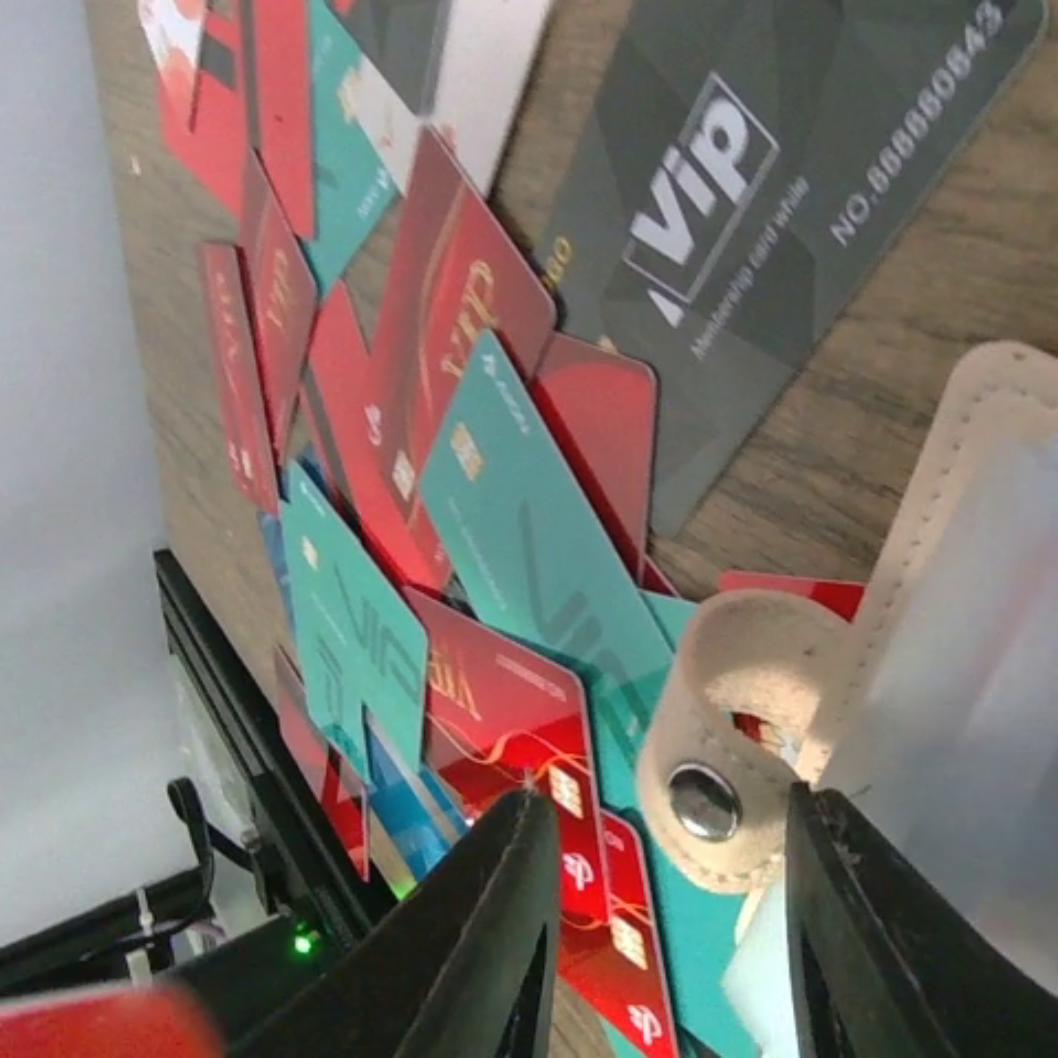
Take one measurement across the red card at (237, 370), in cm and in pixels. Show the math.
True span ≈ 9.2 cm
Edges: (217, 243), (258, 504)
Span in the image = √((258 − 217)² + (504 − 243)²) = 264 px
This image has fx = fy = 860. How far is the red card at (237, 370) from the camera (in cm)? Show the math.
Depth = focal length × true span ÷ span in the image = 860 × 9.2 ÷ 264 = 30.0 cm
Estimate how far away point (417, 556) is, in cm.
21.0
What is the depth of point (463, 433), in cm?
17.5
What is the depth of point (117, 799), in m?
0.596
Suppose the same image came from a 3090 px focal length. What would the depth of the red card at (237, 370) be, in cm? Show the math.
Depth = focal length × true span ÷ span in the image = 3090 × 9.2 ÷ 264 = 107.7 cm
